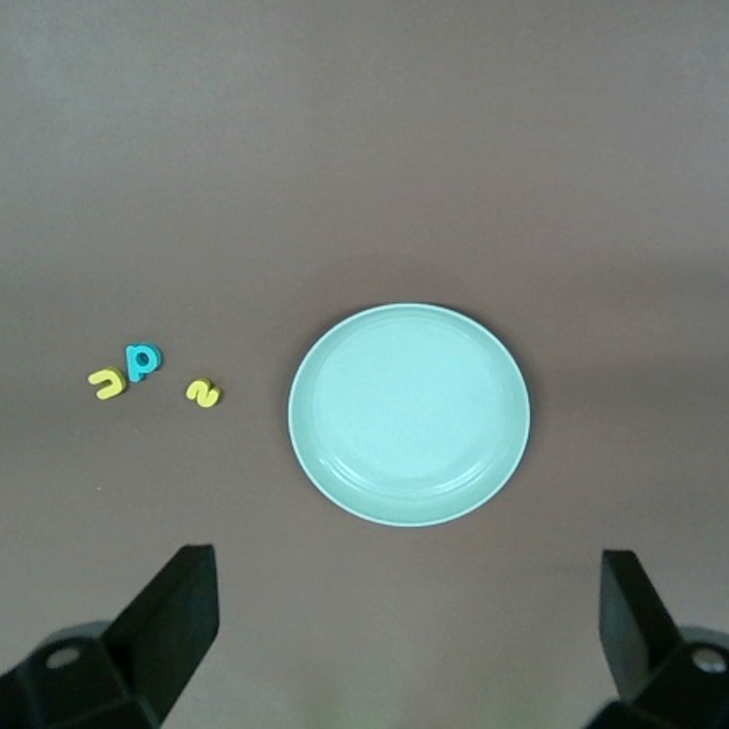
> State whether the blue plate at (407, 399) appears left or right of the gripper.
Left
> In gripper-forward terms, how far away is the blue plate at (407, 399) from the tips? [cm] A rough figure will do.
39 cm
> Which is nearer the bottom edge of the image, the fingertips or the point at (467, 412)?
The fingertips
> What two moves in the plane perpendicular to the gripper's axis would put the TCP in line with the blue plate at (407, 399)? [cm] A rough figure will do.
Left 3 cm / down 5 cm
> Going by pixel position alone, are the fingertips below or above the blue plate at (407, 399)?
Below
